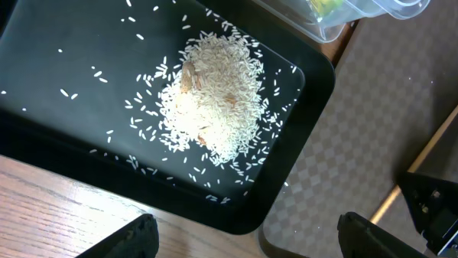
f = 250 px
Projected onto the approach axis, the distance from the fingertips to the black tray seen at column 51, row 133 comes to 122 mm.
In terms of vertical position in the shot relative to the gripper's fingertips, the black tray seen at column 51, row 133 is further up.
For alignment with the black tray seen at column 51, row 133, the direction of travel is left.
